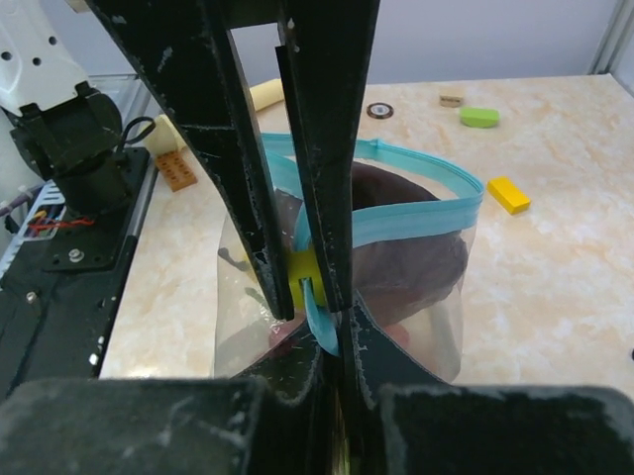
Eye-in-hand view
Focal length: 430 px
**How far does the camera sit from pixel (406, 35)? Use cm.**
68.8 cm

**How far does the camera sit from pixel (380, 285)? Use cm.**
13.2 cm

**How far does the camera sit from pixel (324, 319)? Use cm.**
10.4 cm

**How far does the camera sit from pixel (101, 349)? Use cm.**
39.4 cm

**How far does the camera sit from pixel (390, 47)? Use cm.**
70.1 cm

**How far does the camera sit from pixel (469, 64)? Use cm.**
72.7 cm

